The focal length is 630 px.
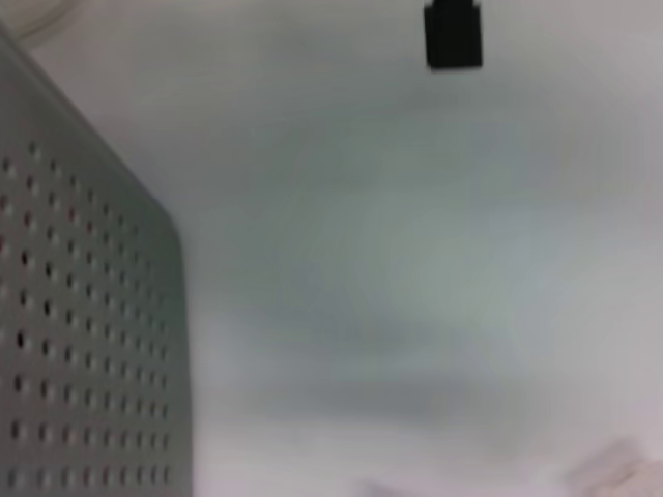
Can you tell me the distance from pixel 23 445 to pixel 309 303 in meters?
0.142

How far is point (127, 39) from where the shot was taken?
1.087 feet

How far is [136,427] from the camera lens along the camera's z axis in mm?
192

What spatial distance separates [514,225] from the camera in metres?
0.262

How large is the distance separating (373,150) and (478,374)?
0.109 metres

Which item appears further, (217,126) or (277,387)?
(217,126)

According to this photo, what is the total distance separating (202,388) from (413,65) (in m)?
0.174

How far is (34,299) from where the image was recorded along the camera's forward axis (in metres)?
0.151

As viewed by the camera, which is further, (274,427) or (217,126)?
(217,126)

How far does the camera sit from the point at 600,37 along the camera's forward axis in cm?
28.6

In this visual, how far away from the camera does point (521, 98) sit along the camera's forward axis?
11.09 inches

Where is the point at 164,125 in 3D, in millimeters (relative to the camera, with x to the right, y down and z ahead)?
(-78, -62, 310)

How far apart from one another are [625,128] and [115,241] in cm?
21.0

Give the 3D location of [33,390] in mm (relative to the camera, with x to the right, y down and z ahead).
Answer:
(-66, 32, 145)

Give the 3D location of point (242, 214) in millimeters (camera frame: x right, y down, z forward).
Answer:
(-37, -17, 286)

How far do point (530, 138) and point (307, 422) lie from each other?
6.03 inches

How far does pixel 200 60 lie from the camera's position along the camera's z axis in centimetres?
31.9

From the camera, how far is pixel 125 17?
0.336 metres

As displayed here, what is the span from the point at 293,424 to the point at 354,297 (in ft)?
0.185

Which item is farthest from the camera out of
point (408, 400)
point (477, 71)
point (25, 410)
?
point (477, 71)

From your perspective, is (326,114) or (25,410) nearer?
(25,410)

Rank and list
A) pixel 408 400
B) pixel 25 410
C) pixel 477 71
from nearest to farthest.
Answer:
1. pixel 25 410
2. pixel 408 400
3. pixel 477 71

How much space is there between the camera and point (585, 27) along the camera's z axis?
11.36 inches
